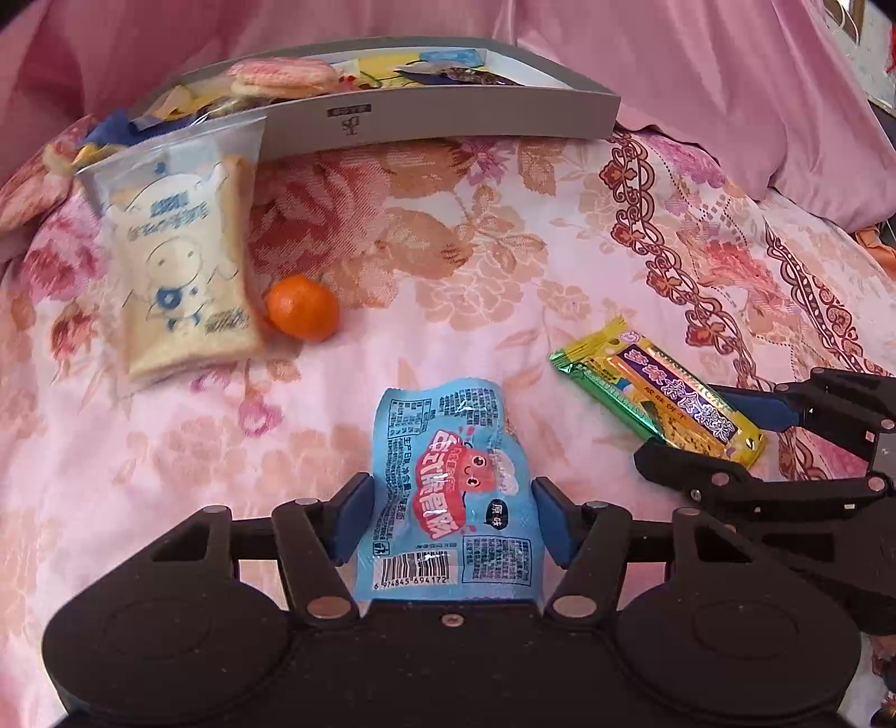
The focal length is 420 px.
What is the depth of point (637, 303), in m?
0.236
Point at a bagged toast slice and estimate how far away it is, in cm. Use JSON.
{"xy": [179, 263], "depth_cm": 16.2}
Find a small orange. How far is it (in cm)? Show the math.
Position in the image: (302, 307)
Edge pixels: (290, 337), (313, 280)
Span in pixels = √((313 − 290)² + (337 − 280)²) = 61 px
Physical span ≈ 2.8 cm
Distance from the camera = focal length × physical span ÷ span in pixels = 420 × 2.8 ÷ 61 = 19.3 cm
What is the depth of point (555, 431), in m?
0.179
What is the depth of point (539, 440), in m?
0.175
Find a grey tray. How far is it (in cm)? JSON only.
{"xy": [448, 112], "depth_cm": 19.8}
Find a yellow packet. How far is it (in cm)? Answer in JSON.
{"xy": [644, 386], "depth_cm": 17.9}
